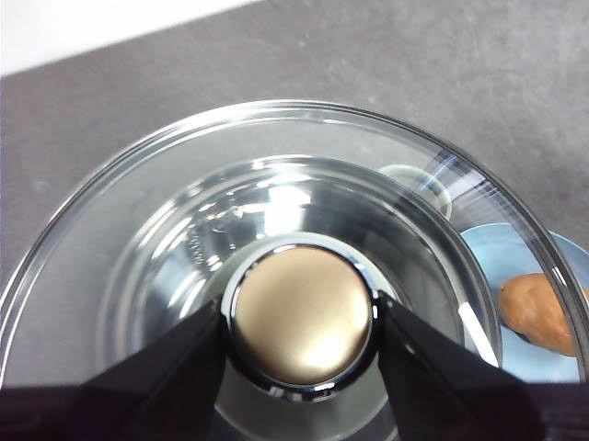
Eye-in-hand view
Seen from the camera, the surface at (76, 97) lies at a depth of 53.5 cm.
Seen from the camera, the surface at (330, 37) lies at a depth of 63.4 cm.
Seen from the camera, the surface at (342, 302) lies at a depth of 11.0 cm.
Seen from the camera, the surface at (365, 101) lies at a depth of 56.1 cm.
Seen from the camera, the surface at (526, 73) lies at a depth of 61.3 cm.
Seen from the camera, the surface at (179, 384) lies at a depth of 8.8 cm.
